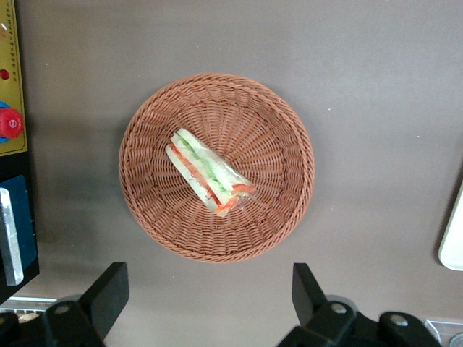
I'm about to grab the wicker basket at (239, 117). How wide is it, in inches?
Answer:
11.4 in.
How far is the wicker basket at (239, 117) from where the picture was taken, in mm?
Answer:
437 mm.
